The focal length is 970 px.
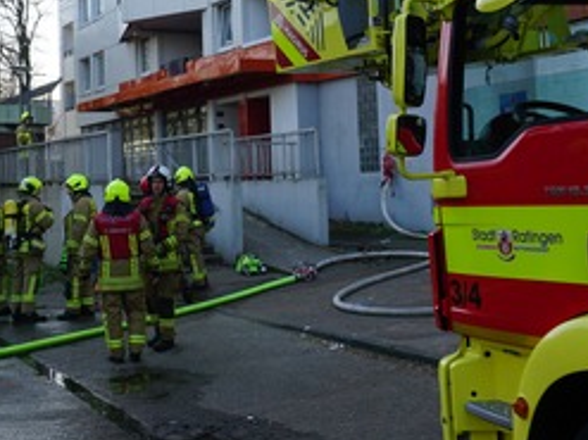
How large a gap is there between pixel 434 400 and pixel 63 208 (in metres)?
14.1

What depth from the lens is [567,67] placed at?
418 cm

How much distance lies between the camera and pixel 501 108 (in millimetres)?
4421

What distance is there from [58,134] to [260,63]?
28.2 metres

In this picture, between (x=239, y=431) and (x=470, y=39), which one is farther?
(x=239, y=431)

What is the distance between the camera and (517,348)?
4368mm

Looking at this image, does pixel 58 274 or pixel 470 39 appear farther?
pixel 58 274

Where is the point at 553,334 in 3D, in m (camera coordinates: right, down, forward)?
(0.97, 0.42, 3.84)

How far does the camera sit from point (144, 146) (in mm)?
20808

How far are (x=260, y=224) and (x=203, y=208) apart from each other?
287 centimetres

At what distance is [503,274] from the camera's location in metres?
4.31

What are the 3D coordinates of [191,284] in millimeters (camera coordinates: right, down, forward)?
(-1536, 950, 14490)

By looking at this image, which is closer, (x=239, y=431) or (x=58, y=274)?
(x=239, y=431)

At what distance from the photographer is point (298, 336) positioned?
10923mm

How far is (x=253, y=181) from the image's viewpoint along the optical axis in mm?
19110

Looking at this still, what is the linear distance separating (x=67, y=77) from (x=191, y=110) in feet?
58.0

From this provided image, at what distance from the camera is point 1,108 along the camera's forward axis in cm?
2878

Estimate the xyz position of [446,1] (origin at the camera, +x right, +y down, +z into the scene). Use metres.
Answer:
(0.71, -1.03, 4.57)

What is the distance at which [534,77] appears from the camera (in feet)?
14.5

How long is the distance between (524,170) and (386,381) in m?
4.62

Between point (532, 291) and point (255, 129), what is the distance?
857 inches

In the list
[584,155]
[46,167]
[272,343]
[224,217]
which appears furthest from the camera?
[46,167]

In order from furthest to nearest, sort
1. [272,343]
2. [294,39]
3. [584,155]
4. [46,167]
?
[46,167] → [272,343] → [294,39] → [584,155]
